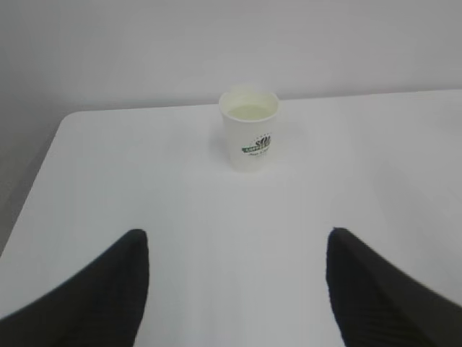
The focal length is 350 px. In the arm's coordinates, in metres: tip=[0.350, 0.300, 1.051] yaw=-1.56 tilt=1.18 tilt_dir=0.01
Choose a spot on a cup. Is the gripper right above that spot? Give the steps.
Cup: at (250, 129)
Spot straight below the gripper: below the picture
Offset right in the picture ≈ 0.020 m
Offset up in the picture ≈ 0.308 m
Picture right, in the arm's axes = (cos(yaw), sin(yaw)) = (cos(-1.56), sin(-1.56)) = (0.011, -1.000)
Picture up, in the arm's axes = (-sin(yaw), cos(yaw)) = (1.000, 0.011)
Move = offset right × picture right + offset up × picture up = 0.020 × (0.011, -1.000) + 0.308 × (1.000, 0.011) = (0.308, -0.017) m
New position = tip + move = (0.350, 0.300) + (0.308, -0.017) = (0.658, 0.283) m
Length of the move = √(0.308² + (-0.017)²) = 0.308 m
Lined up (within 0.02 m)? 0.308 ≥ 0.02, so no
